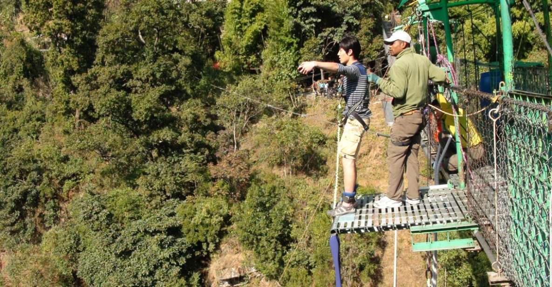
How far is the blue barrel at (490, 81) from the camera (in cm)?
530.9
